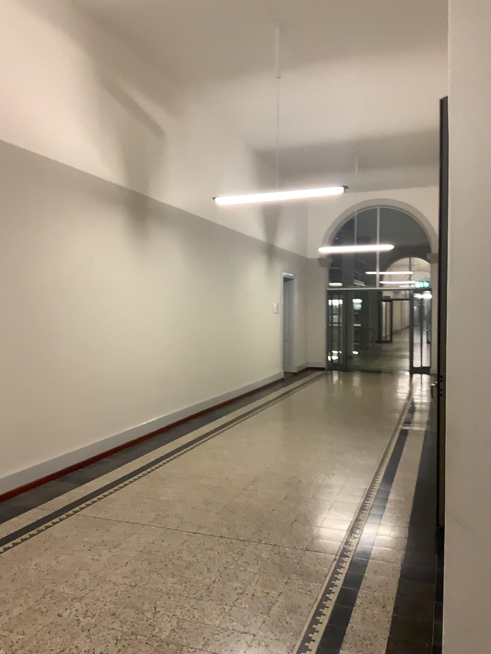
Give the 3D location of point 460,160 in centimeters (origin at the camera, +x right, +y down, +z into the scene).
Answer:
(50, -37, 127)

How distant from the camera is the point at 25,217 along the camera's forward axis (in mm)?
4855

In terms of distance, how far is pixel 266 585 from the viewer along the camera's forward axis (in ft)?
10.1

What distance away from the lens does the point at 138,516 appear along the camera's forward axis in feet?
13.4

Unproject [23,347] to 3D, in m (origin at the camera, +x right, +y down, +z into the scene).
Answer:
(-1.94, 0.24, 4.77)

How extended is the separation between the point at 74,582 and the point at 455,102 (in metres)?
3.08

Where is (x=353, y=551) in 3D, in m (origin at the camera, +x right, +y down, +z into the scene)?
(0.70, 1.49, 3.50)

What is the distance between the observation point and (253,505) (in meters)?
4.31

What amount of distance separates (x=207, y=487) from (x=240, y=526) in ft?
2.89

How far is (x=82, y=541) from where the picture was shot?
3.64 metres

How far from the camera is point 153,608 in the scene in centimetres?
284

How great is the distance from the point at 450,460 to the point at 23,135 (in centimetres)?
483

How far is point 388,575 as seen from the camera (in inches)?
126

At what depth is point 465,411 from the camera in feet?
4.25

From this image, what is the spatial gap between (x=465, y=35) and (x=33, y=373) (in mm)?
4447

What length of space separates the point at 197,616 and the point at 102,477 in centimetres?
245

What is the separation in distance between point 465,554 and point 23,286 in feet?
14.2

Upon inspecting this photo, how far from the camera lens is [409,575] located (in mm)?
3172
